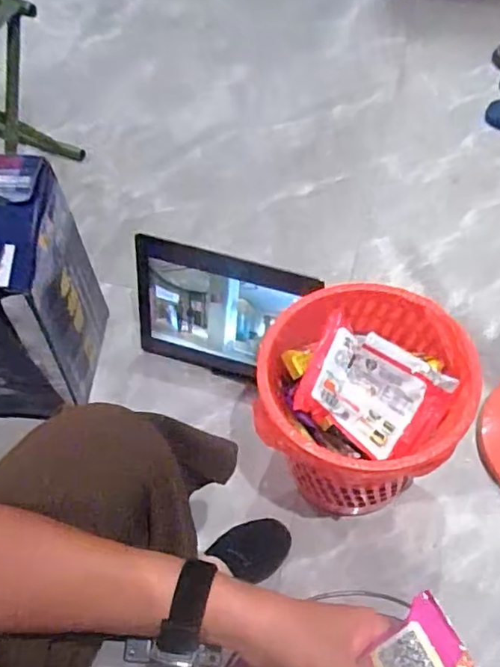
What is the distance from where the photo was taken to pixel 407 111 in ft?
5.124

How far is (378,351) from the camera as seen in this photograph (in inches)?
30.97

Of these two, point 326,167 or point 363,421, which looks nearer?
point 363,421

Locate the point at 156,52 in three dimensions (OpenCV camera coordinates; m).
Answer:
(-0.226, -0.679, 1.693)

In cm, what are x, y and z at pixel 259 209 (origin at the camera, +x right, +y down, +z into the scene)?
(2.6, -24.1, 131.2)

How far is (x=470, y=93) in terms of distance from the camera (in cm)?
159.8

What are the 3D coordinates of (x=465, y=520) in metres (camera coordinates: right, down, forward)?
(0.345, 0.299, 0.885)

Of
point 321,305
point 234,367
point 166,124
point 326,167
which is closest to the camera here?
point 321,305

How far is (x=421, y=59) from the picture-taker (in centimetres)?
169.5

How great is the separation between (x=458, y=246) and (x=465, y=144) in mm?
327

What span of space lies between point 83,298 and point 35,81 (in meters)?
1.041

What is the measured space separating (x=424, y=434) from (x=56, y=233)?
0.599m

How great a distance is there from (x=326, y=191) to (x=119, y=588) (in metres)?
1.121

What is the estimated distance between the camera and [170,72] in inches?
65.86

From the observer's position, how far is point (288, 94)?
187.9 centimetres

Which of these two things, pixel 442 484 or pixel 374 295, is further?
pixel 442 484

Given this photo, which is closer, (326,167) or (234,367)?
(234,367)

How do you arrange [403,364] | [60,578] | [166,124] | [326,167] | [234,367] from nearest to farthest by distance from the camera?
1. [60,578]
2. [403,364]
3. [234,367]
4. [326,167]
5. [166,124]

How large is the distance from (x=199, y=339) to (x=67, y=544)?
703 mm

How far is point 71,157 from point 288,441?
103.4cm

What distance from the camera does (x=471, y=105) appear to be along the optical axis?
157.2 centimetres

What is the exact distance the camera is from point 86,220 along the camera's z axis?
141.5cm

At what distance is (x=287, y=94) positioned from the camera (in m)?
1.883
